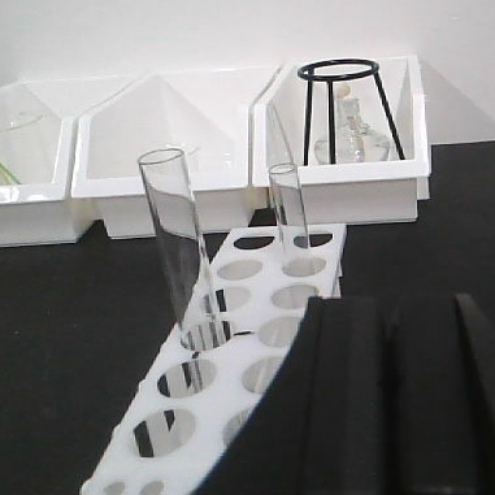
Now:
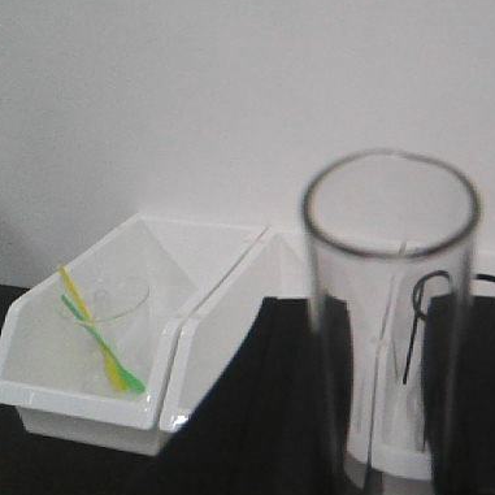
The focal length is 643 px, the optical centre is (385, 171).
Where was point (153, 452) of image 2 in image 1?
[69, 237]
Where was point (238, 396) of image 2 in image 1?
on the gripper
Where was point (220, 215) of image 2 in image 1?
[99, 66]
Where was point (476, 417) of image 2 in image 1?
on the gripper
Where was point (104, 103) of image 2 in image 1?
out of view
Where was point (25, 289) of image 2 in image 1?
out of view
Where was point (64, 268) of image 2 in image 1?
out of view
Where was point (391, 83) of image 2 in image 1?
out of view
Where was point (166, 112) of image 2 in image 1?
out of view
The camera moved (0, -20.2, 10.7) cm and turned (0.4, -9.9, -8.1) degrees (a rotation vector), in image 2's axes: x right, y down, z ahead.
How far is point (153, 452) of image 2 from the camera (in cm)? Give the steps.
In image 1: (69, 237)
Lens distortion: small
Without the rotation = (69, 237) rotated by (-0.4, 9.9, 8.1) degrees = (191, 202)
Parallax in y = 202 - 452 = -250 px
Pixels from centre = 202 - 171 = 31 px
Depth = (focal length × move down - pixels from centre × move ahead) / parallax = (643 × (-20.2) - 31 × 10.7) / (-250) = (-12988.6 - 331.7) / (-250) = -13320.3 / (-250) = 53.3 cm
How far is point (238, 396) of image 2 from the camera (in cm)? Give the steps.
In image 1: it moves with the camera, so can't triangulate
Estimated depth ≈ 8.8 cm
